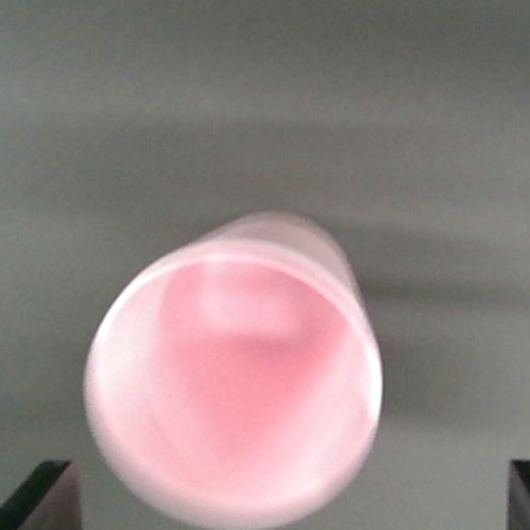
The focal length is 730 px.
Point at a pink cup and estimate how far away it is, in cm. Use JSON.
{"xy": [215, 451], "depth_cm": 21.7}
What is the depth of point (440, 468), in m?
0.28
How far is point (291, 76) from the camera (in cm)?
25.6
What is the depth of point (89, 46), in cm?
25.7
